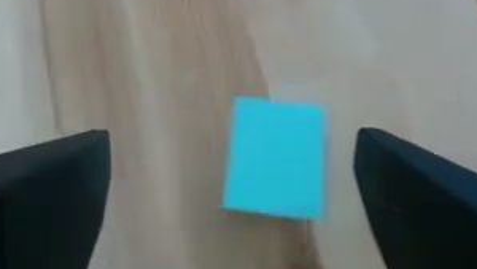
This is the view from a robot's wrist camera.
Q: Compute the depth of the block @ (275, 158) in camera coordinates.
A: I'd estimate 16 centimetres.
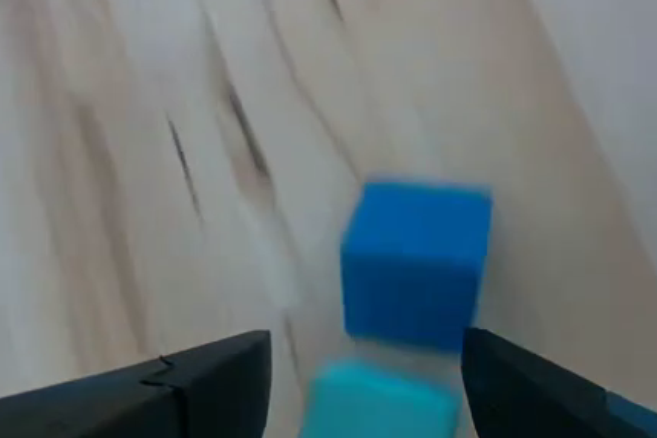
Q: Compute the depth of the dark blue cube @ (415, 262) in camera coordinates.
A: I'd estimate 10 centimetres.
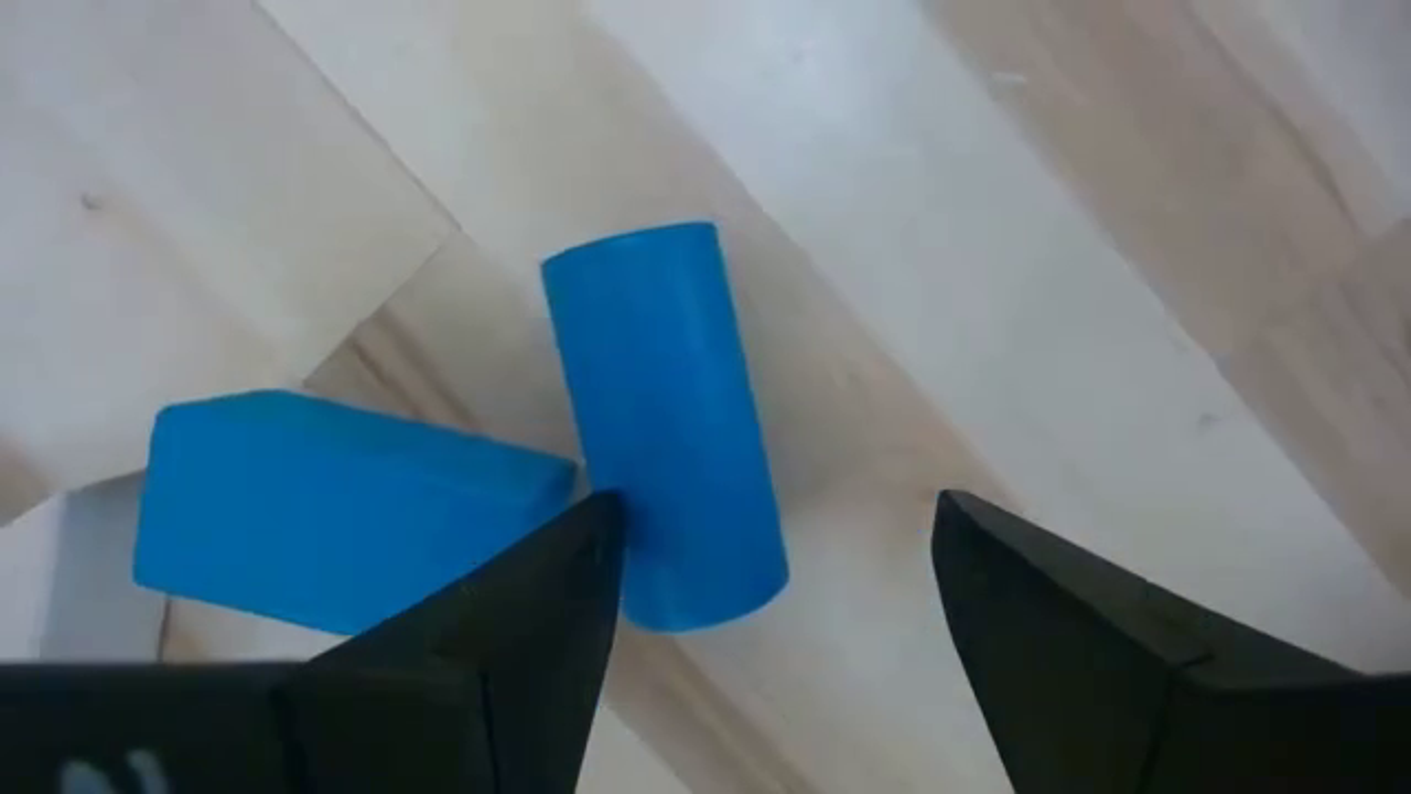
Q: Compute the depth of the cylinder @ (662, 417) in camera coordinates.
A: I'd estimate 11 centimetres.
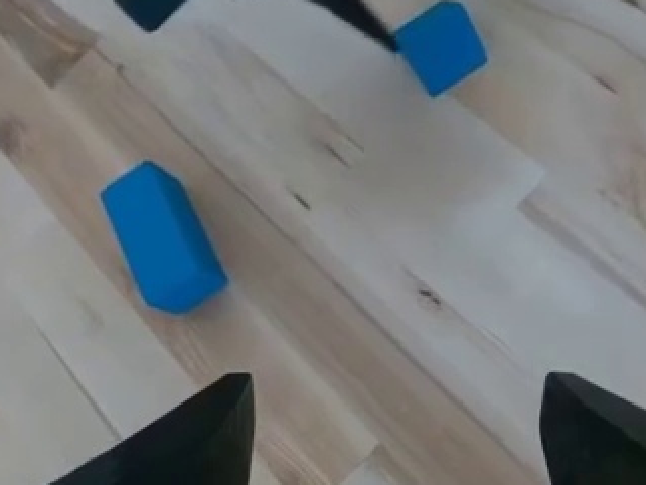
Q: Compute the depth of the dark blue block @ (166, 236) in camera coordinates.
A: I'd estimate 29 centimetres.
